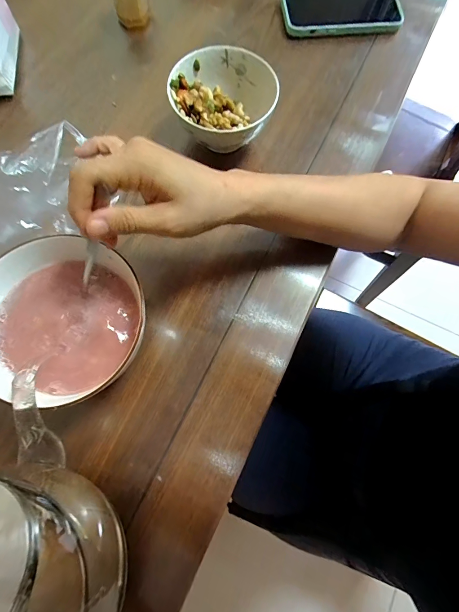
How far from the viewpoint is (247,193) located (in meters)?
0.24

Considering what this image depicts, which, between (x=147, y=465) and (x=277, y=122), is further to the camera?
(x=277, y=122)

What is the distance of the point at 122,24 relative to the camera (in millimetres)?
443

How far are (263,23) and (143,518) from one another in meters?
0.62

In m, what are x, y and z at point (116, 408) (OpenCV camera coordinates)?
(-0.107, 0.096, 0.298)

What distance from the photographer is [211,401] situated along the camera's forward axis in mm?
301

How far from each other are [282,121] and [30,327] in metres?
0.36

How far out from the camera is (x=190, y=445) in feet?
0.94

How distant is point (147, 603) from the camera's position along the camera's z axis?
0.27m

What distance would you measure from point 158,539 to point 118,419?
107mm

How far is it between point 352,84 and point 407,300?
91.0cm

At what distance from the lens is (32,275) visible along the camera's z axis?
0.28 metres

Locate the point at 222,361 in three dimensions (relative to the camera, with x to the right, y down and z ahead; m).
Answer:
(-0.006, 0.055, 0.313)

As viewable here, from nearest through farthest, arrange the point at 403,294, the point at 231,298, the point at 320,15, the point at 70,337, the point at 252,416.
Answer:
the point at 70,337 < the point at 252,416 < the point at 231,298 < the point at 320,15 < the point at 403,294

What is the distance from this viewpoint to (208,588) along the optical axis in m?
0.90

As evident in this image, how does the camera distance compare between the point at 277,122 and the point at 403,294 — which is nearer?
the point at 277,122

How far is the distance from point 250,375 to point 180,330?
0.08 meters

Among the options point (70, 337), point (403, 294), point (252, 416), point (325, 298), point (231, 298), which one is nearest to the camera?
point (70, 337)

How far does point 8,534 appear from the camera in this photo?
15.1 cm

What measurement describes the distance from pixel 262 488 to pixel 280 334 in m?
0.32

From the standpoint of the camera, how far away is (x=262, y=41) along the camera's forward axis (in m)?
0.44

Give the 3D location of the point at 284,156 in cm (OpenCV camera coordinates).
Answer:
(6.9, -18.6, 39.2)

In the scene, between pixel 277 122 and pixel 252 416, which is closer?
pixel 252 416
